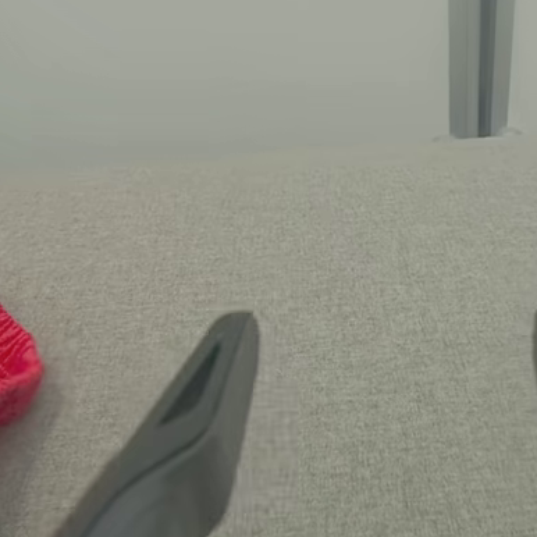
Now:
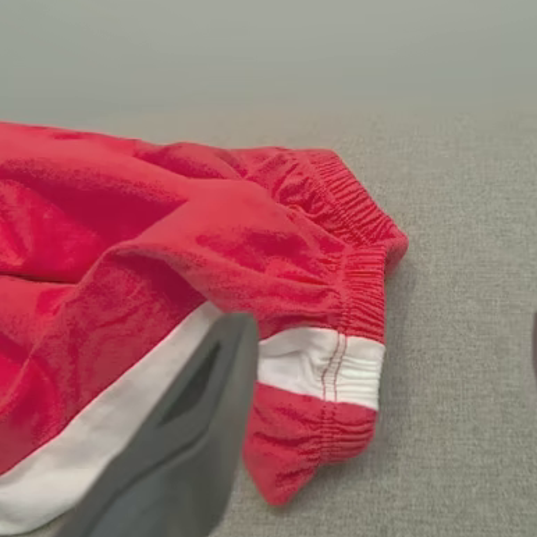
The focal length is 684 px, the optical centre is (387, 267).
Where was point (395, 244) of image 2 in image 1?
[11, 383]
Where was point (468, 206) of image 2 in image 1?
[149, 306]
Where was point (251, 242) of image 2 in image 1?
out of view
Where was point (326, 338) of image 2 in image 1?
out of view
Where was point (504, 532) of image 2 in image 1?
out of view
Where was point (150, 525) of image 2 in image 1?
on the gripper
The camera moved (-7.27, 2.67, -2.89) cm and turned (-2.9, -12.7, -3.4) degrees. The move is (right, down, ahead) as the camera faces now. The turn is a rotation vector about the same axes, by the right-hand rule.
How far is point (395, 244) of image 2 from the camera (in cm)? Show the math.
In image 1: (11, 383)
Lens distortion: small
With the camera's turn undone = (11, 383) rotated by (2.9, 12.7, 3.4) degrees = (187, 323)
Disparity in x = 187 - 395 = -208 px
Pixels from centre = 187 - 387 = -200 px
Depth = (focal length * move right - pixels from centre * move ahead) / disparity = (684 * (-7.27) - (-200) * (-2.89)) / (-208) = (-4972.68 - 578) / (-208) = -5550.68 / (-208) = 26.7 cm
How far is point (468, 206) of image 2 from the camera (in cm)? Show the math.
In image 1: (149, 306)
Lens distortion: small
With the camera's turn undone = (149, 306) rotated by (2.9, 12.7, 3.4) degrees = (309, 261)
Disparity in x = 309 - 468 = -159 px
Pixels from centre = 309 - 387 = -78 px
Depth = (focal length * move right - pixels from centre * move ahead) / disparity = (684 * (-7.27) - (-78) * (-2.89)) / (-159) = (-4972.68 - 225.42) / (-159) = -5198.1 / (-159) = 32.7 cm
